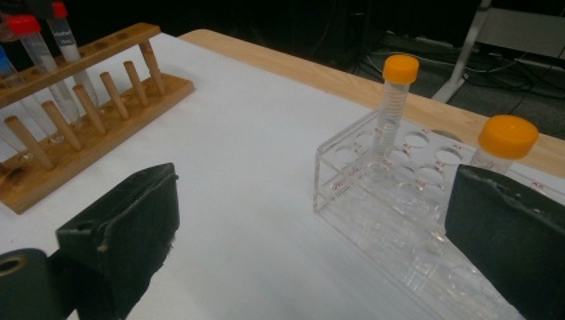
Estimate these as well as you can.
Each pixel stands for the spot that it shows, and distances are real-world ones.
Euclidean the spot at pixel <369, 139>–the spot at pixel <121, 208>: 18.6 centimetres
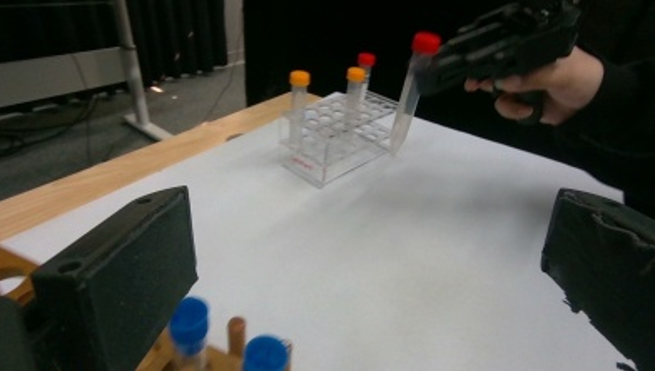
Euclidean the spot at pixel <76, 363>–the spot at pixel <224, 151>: 45.5 centimetres
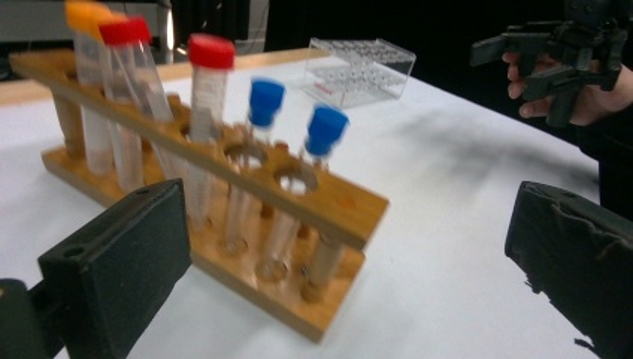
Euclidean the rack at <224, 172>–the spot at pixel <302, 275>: 8.5 centimetres
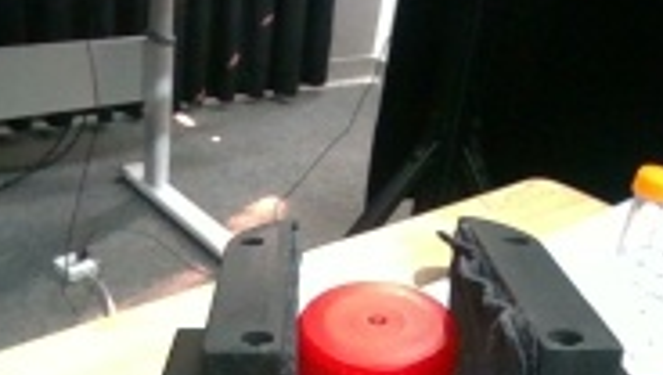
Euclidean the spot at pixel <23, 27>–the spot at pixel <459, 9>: 113.7 centimetres
